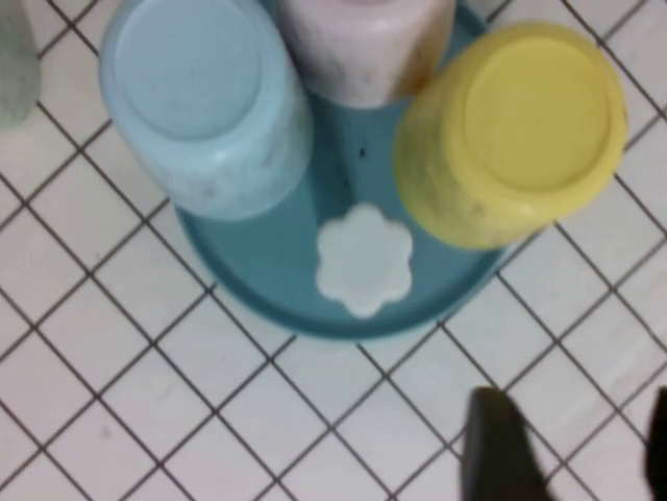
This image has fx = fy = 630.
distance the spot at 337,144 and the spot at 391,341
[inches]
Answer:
4.3
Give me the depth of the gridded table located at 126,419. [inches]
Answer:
13.6
